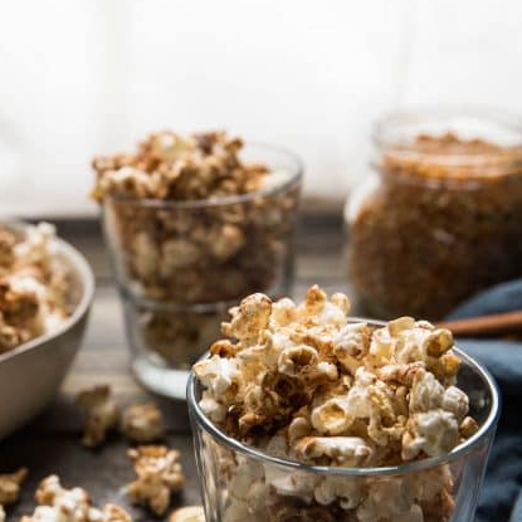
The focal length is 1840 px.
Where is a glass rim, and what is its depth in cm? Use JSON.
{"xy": [356, 471], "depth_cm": 50.1}
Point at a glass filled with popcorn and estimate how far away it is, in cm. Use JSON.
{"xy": [338, 492], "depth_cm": 50.7}
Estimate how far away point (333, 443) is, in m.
0.511
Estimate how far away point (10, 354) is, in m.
0.663
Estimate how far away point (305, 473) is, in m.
0.508
